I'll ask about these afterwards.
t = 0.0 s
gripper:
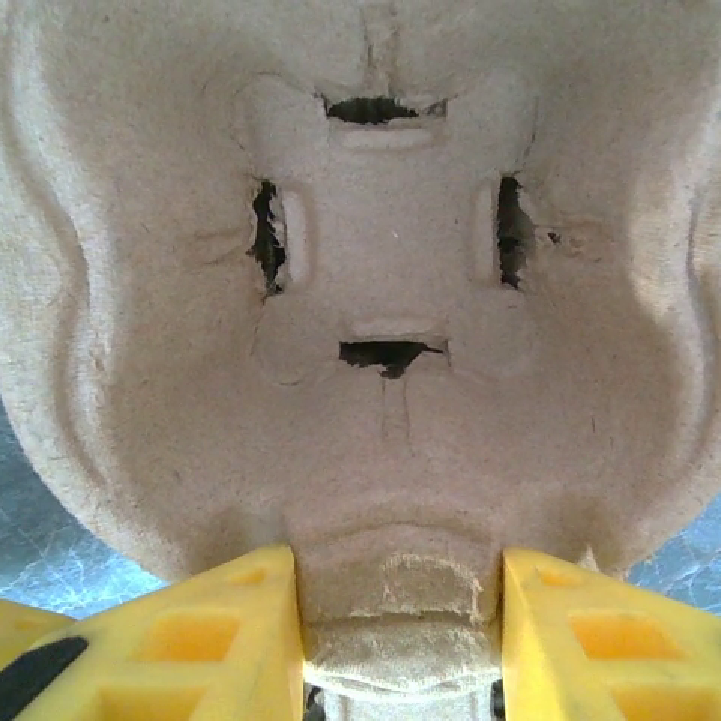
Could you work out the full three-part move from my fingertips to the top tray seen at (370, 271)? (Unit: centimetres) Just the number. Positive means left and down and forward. [0.7, -3.6, 4.4]
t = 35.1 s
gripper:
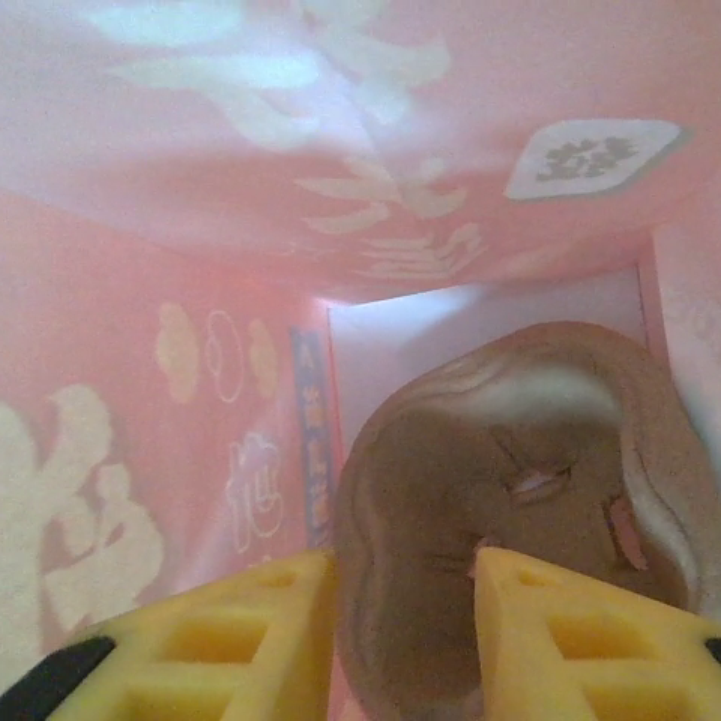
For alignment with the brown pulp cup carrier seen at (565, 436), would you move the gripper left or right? right
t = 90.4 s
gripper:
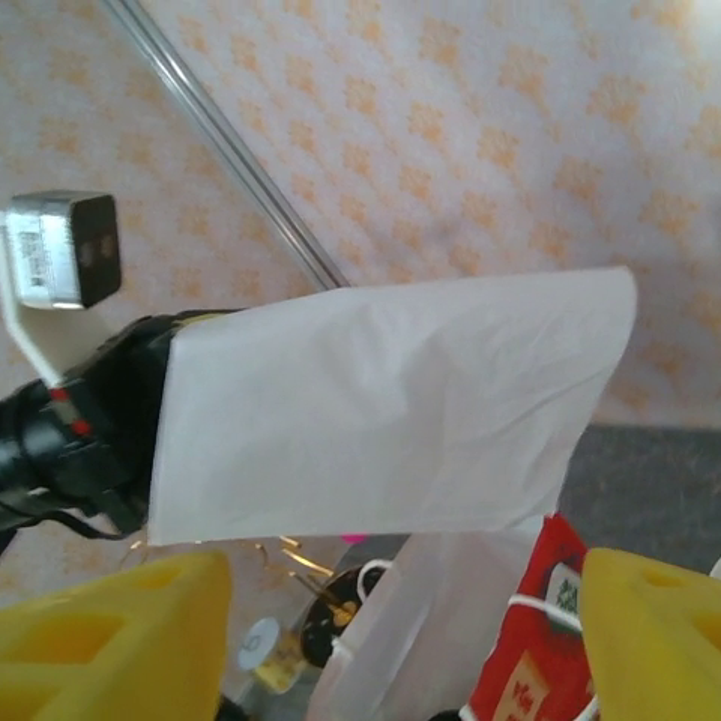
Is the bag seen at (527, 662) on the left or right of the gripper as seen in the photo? right
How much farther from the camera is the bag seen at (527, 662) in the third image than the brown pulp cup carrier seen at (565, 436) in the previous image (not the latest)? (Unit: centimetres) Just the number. 17.0
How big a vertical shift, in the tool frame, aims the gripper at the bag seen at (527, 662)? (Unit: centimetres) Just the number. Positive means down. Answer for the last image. 24.2
